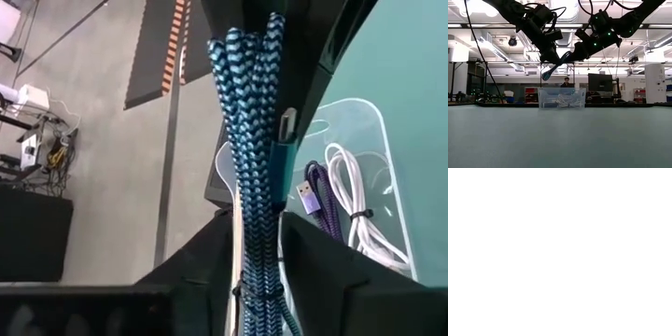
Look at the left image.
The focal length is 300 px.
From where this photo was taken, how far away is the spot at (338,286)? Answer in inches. ~2.4in.
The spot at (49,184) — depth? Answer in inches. ~104.2in.
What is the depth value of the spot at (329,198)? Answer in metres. ~0.263m.
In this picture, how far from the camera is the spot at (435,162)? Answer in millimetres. ~233mm.
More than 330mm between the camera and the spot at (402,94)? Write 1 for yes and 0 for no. 0
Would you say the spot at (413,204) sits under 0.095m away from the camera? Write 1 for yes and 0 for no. 0
